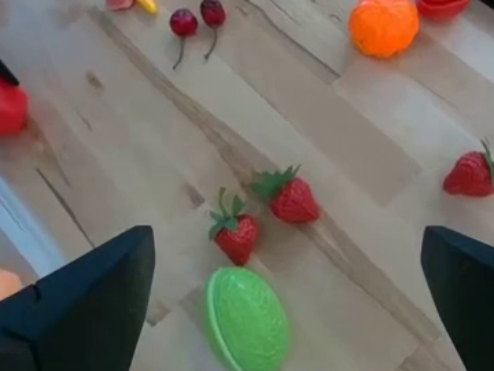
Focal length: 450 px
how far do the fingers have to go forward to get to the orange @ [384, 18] Approx. 25.2 cm.
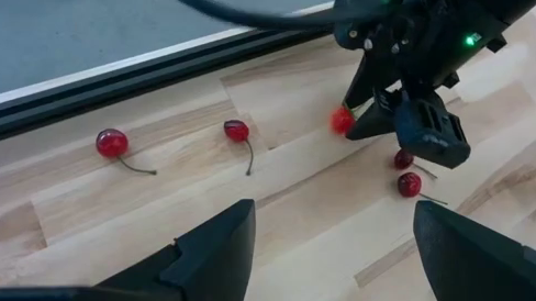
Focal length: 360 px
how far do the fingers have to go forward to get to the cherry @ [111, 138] Approx. 17.4 cm.
